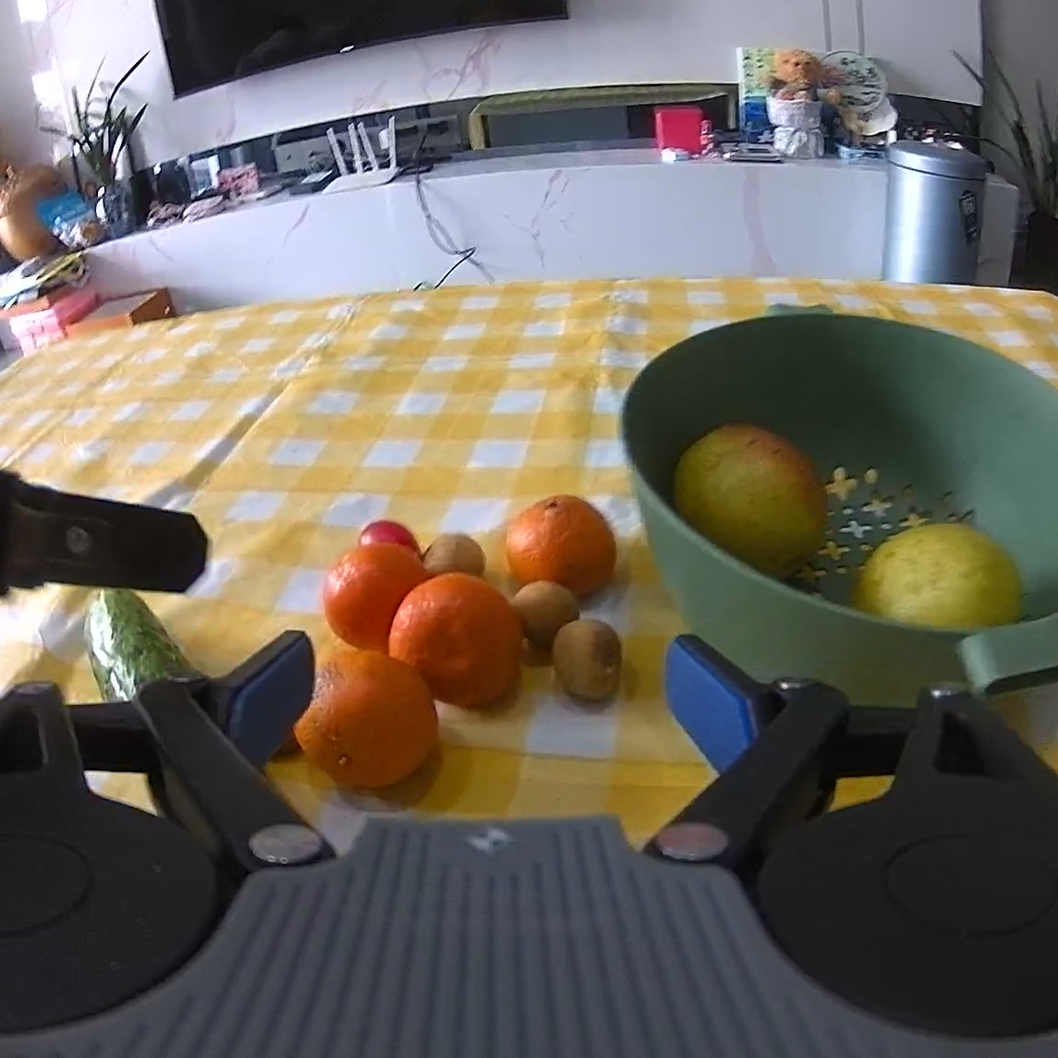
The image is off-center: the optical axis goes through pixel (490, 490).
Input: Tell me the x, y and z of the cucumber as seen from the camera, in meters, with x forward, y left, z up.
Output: (0.238, 0.140, -0.063)
